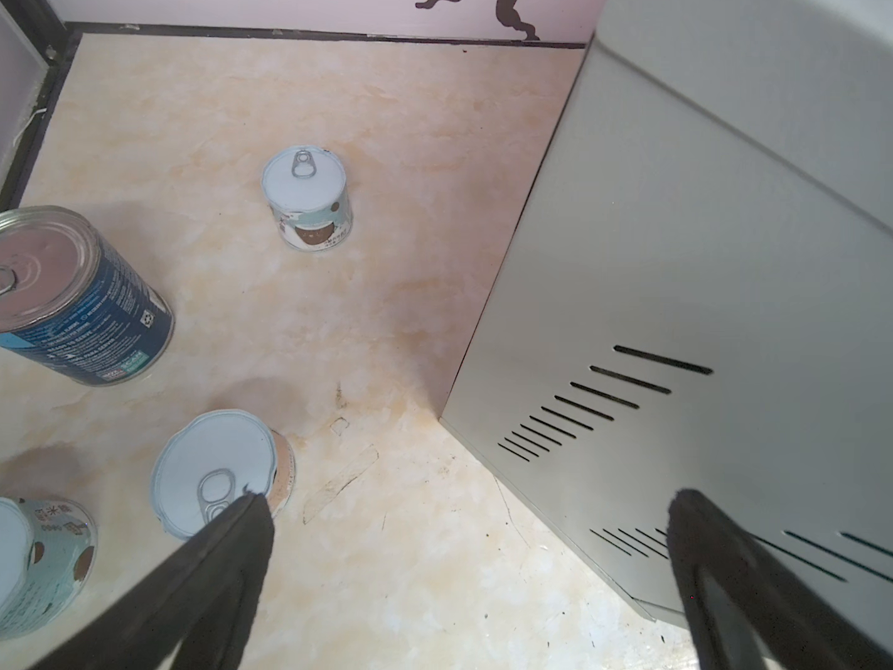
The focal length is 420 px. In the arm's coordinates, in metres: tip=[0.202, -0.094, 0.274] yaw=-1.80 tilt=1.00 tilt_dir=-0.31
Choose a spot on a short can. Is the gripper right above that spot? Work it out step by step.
Short can: pixel (34, 285)
Going straight down, the gripper lands at: (421, 538)
Offset right in the picture ≈ -0.250 m
Offset up in the picture ≈ 0.130 m
Picture right, in the arm's axes = (cos(yaw), sin(yaw)) = (cos(-1.80), sin(-1.80)) = (-0.227, -0.974)
Picture up, in the arm's axes = (-sin(yaw), cos(yaw)) = (0.974, -0.227)
Move = offset right × picture right + offset up × picture up = -0.250 × (-0.227, -0.974) + 0.130 × (0.974, -0.227) = (0.183, 0.214) m
Goal = tip + move = (0.202, -0.094) + (0.183, 0.214) = (0.385, 0.120) m
Length of the move = √(0.183² + 0.214²) = 0.282 m
Lined up (within 0.02 m)? 0.282 ≥ 0.02, so no
